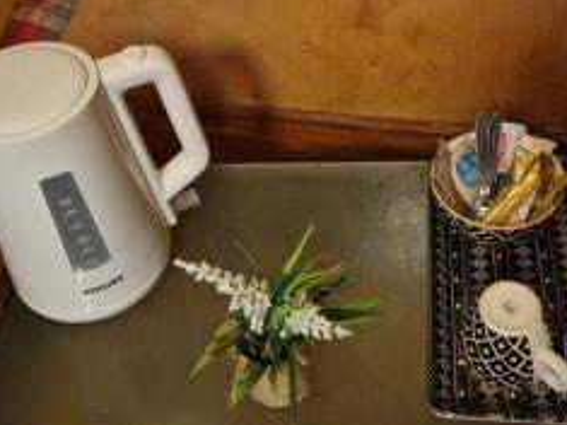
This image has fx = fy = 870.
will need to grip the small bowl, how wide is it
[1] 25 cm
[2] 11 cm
2

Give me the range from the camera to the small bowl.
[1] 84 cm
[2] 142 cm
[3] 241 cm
1

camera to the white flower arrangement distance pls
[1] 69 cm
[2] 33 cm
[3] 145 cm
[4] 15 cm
1

